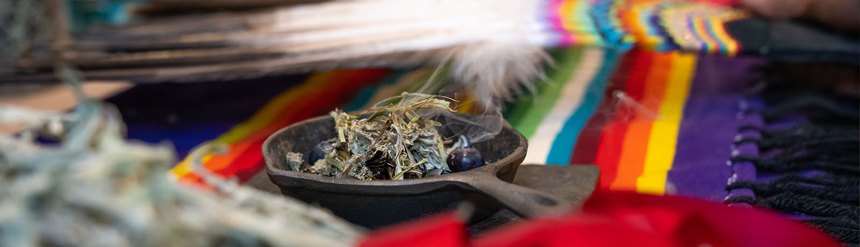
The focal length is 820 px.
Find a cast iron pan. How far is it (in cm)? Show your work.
Location: (407, 190)
Edge pixels: (267, 170), (570, 203)
Apparent span = sqrt((570 - 267)^2 + (203 - 170)^2) = 305 px
Real span: about 14.4 cm
Distance from the camera = focal length * real span / apparent span = 820 * 14.4 / 305 = 38.7 cm
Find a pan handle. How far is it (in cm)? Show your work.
Location: (521, 197)
Edge pixels: (464, 181), (567, 212)
Apparent span = sqrt((567 - 464)^2 + (212 - 181)^2) = 108 px
Real span: about 4.4 cm
Distance from the camera = focal length * real span / apparent span = 820 * 4.4 / 108 = 33.4 cm
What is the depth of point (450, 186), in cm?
37.6
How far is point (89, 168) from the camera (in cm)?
26.1
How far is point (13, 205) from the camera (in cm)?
25.6
